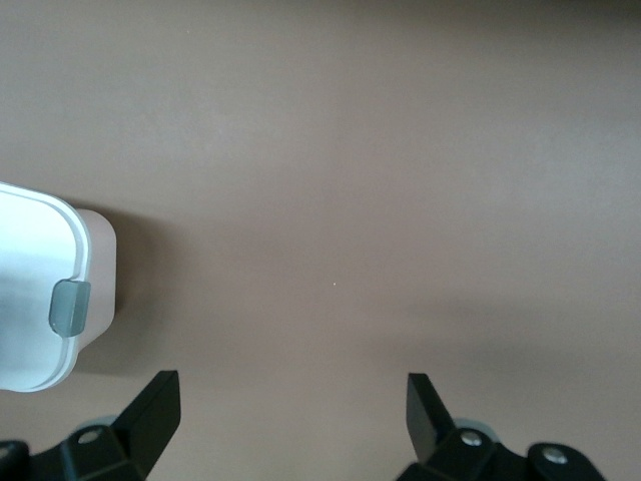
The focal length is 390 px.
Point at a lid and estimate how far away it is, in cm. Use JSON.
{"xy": [45, 250], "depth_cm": 43.6}
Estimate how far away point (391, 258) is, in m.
0.585
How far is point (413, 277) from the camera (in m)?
0.588
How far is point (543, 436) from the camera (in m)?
0.614
